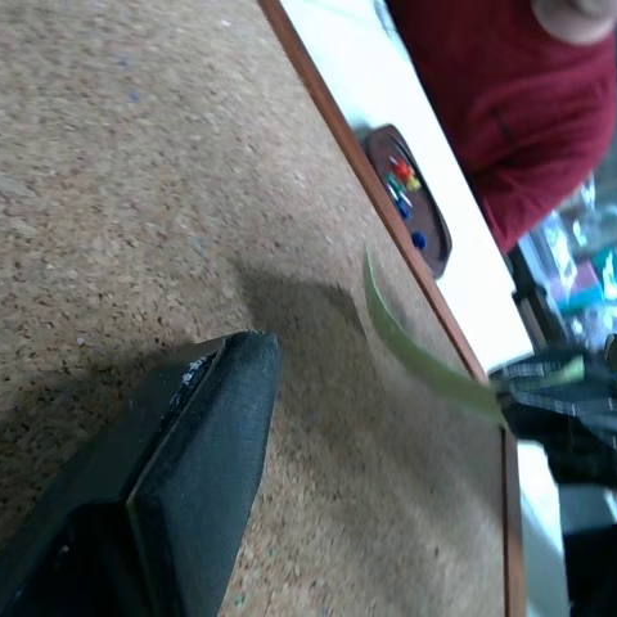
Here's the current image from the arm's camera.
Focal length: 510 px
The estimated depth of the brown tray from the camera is 28.3 centimetres.
